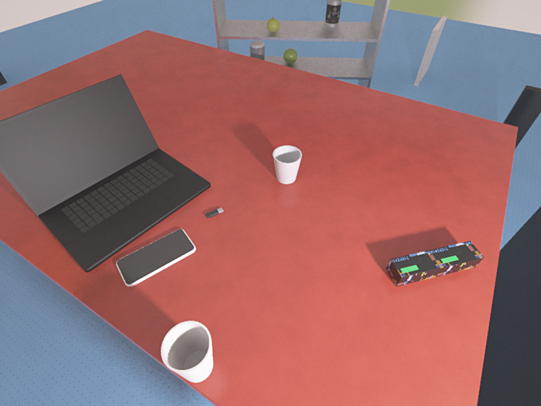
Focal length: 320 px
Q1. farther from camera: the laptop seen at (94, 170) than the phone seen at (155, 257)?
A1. Yes.

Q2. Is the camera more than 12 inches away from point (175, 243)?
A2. Yes.

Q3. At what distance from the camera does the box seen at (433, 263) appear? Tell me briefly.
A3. That's 25.7 inches.

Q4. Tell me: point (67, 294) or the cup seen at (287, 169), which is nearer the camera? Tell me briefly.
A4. It looks like the cup seen at (287, 169) is nearer.

